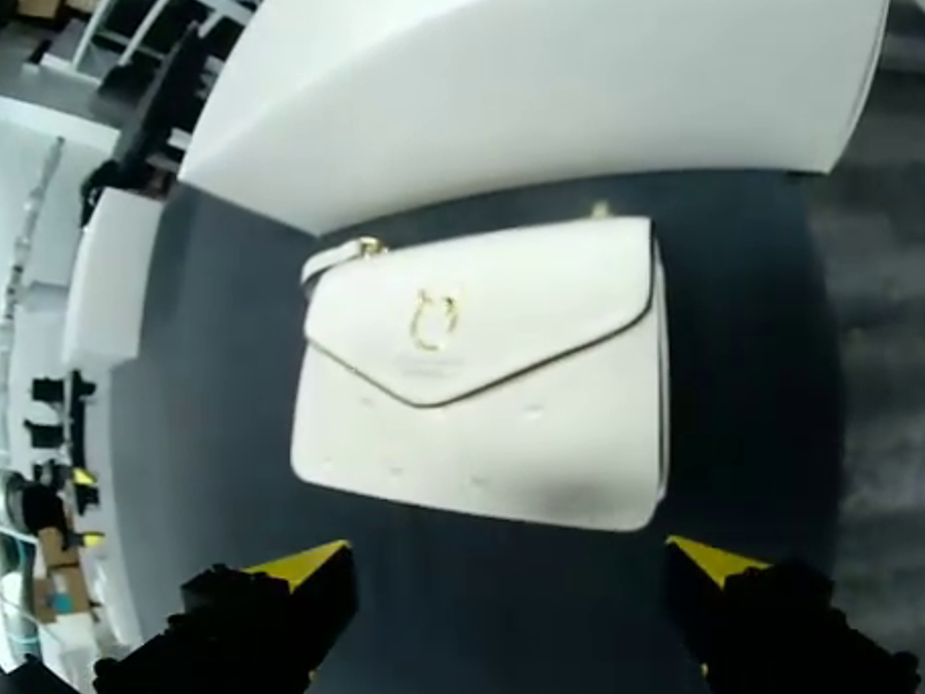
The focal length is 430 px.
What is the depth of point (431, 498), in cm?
18.6
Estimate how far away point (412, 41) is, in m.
0.128
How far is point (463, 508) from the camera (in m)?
0.179
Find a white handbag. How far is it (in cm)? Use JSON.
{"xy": [487, 374], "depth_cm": 17.7}
